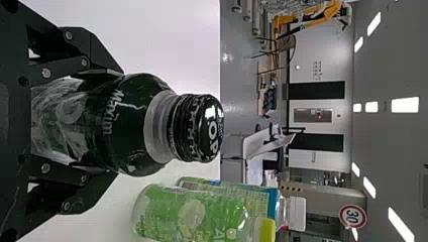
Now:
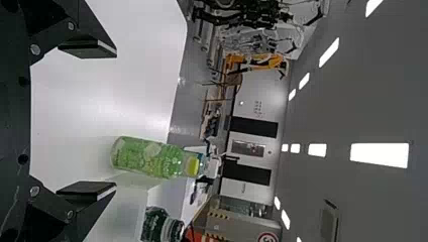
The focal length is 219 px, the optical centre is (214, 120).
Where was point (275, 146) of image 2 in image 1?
[344, 108]
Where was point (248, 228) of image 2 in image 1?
[325, 198]
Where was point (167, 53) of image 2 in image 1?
[194, 38]
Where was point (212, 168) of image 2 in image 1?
[297, 217]
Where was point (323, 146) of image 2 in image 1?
[413, 100]
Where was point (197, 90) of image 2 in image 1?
[247, 64]
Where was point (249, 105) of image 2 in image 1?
[307, 68]
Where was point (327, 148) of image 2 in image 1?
[419, 102]
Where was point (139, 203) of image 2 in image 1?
out of view
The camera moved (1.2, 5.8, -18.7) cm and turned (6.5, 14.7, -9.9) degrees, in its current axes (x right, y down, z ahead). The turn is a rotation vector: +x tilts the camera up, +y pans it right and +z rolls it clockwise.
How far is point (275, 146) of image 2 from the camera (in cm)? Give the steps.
Match in image 1: (344, 108)
Lens distortion: small
Corrected for the turn = (344, 108) rotated by (-6.5, -14.7, 9.9) degrees = (276, 149)
Parallax in y = 149 - 146 = 3 px, too small to triangulate
Depth by eye ≈ 695.4 cm
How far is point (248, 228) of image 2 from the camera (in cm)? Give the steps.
Match in image 1: (325, 198)
Lens distortion: small
Corrected for the turn = (325, 198) rotated by (-6.5, -14.7, 9.9) degrees = (249, 232)
Parallax in y = 232 - 228 = 4 px, too small to triangulate
Depth by eye ≈ 742.5 cm
